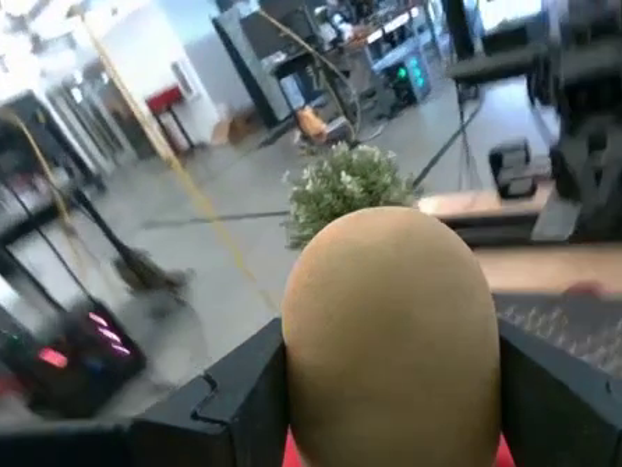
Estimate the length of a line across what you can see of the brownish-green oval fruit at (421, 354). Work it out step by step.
Real size ~ 4.3 cm
Opposite edges: (286, 354), (499, 354)
Apparent size = 499 - 286 = 213 px
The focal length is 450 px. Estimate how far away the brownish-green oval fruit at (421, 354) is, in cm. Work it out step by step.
Depth = focal length * real size / apparent size = 450 * 4.3 / 213 = 9.1 cm
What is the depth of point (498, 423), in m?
0.092
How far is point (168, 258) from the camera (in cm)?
383.4
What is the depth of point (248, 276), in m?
2.964
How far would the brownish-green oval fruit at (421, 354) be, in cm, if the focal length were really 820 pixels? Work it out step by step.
Depth = focal length * real size / apparent size = 820 * 4.3 / 213 = 16.6 cm
